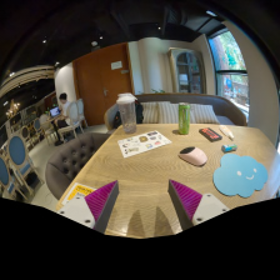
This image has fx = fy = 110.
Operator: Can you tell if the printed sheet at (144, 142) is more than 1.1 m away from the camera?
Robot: No.
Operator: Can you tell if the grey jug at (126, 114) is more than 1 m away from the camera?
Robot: No.
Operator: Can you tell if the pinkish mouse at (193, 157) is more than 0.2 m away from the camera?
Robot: Yes.
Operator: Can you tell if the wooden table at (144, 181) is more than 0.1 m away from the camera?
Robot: Yes.
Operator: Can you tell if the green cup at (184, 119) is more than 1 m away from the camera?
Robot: No.
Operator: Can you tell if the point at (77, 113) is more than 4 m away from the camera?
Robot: No.
